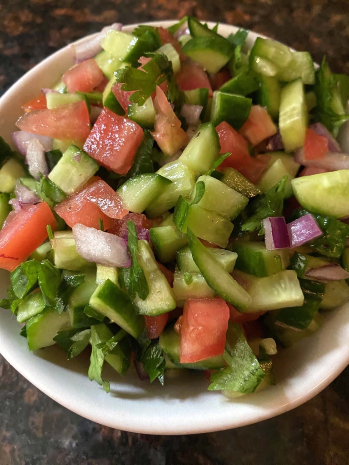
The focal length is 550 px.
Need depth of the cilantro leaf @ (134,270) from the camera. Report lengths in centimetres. approximately 15.0 cm
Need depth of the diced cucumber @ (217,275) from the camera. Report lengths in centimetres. approximately 14.7 cm
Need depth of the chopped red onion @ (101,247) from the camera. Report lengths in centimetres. approximately 15.3 cm
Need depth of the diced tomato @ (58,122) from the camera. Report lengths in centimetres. approximately 17.4 cm
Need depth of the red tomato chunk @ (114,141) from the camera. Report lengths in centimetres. approximately 16.8 cm
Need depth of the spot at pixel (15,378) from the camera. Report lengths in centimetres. approximately 18.7 cm
